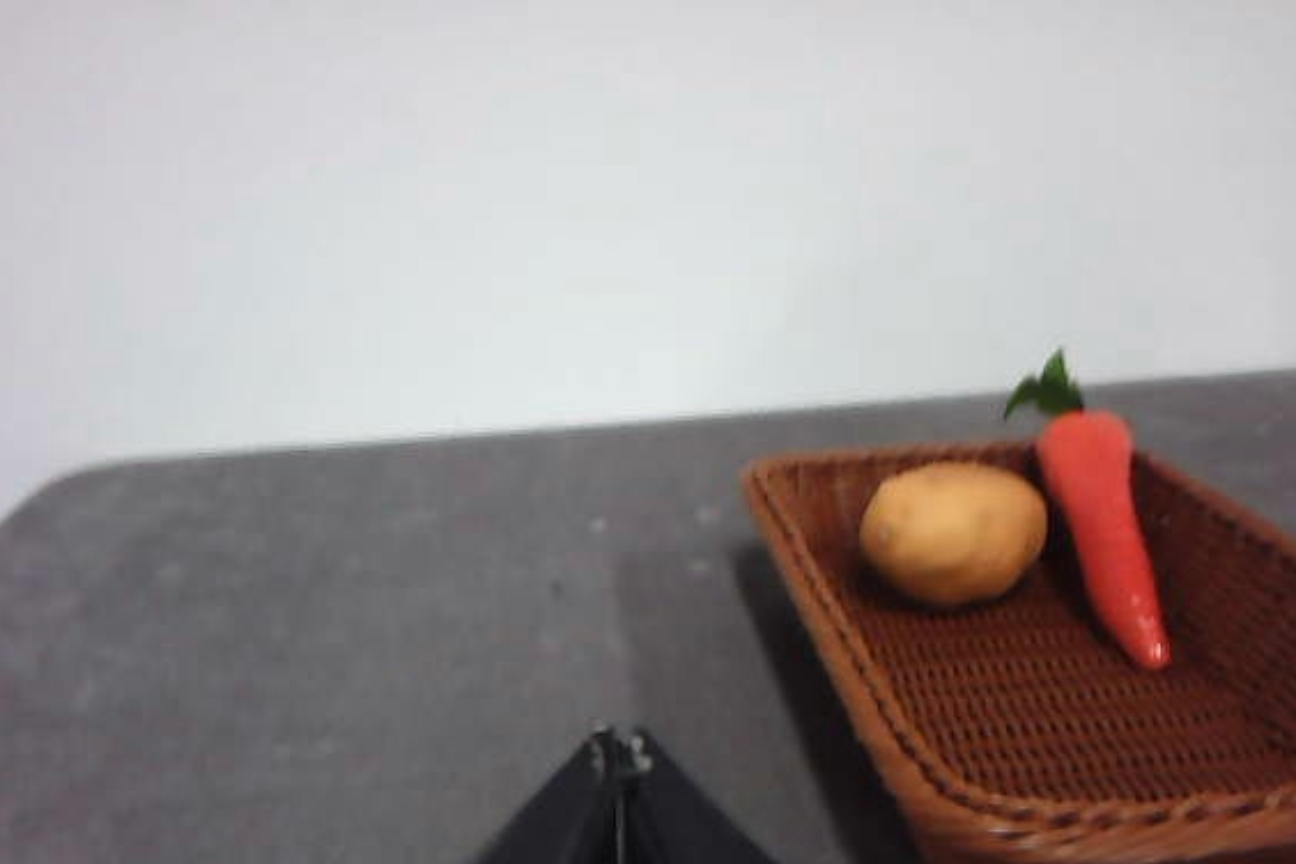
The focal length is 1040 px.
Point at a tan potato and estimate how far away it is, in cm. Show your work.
Location: (952, 534)
Edges: (860, 534), (1044, 534)
Size in pixels = 1044 − 860 = 184 px
Actual size ≈ 7.8 cm
Distance = focal length × actual size / size in pixels = 1040 × 7.8 / 184 = 44.1 cm
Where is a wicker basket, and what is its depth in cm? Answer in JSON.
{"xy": [1216, 810], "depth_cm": 25.5}
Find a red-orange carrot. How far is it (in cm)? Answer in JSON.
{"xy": [1085, 449], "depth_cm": 47.1}
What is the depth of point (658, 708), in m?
0.423
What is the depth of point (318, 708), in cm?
43.1
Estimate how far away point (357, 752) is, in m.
0.402
